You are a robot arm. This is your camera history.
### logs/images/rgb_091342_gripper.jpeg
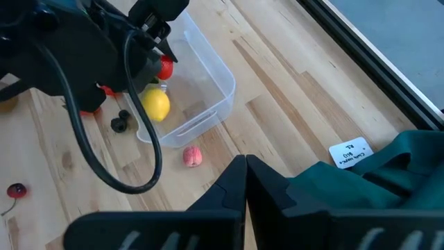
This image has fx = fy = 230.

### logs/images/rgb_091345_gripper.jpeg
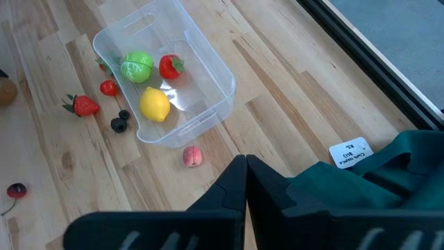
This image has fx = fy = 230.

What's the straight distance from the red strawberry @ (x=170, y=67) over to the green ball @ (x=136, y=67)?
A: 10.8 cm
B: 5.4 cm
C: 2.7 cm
B: 5.4 cm
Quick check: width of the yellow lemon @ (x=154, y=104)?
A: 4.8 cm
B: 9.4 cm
A: 4.8 cm
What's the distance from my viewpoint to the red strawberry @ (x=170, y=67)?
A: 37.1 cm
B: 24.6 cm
A: 37.1 cm
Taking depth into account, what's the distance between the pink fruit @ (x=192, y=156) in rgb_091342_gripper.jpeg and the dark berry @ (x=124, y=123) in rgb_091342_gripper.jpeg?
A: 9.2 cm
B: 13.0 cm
B: 13.0 cm
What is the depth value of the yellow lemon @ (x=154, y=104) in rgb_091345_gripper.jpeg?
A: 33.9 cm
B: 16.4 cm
A: 33.9 cm
